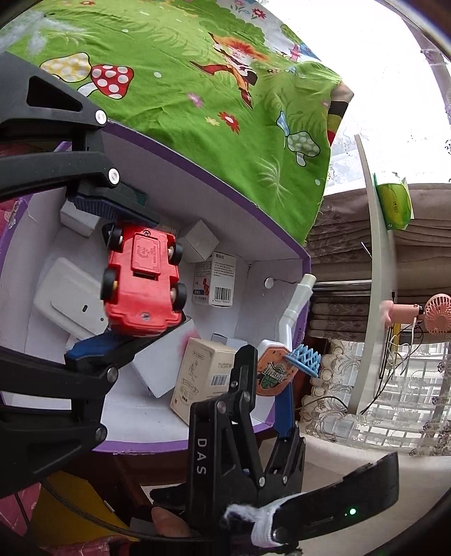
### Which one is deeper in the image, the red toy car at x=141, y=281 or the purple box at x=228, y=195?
The purple box is further.

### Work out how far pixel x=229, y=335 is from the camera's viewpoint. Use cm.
Estimated at 33.1 centimetres.

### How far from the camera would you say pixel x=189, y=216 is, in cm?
Roughly 25.2 centimetres.

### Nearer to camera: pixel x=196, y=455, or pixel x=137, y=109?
Pixel x=196, y=455, it seems.

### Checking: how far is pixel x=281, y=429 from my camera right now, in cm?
Pixel x=281, y=429 sits about 14.7 centimetres away.

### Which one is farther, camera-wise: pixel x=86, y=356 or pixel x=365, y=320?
Pixel x=365, y=320, by depth.

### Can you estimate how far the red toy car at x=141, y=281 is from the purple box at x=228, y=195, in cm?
14.9 centimetres

